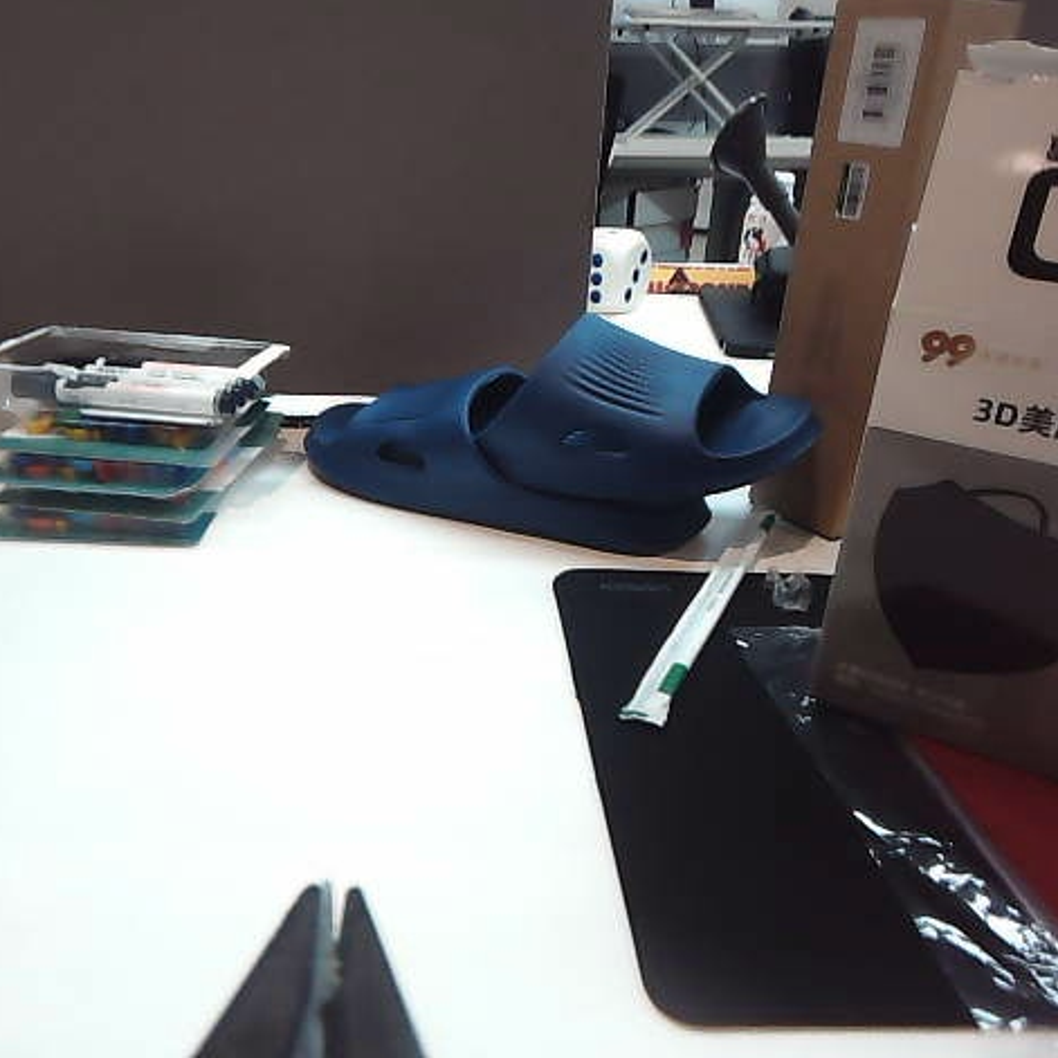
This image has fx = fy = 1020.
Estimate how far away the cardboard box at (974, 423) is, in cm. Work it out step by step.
Actual size: about 25.3 cm
Endpoints: (974, 52), (974, 749)
Apparent size = 749 - 52 = 697 px
Distance = focal length * actual size / apparent size = 1020 * 25.3 / 697 = 37.0 cm
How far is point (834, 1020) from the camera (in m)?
0.30
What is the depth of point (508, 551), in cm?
58.9
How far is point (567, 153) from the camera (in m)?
0.71
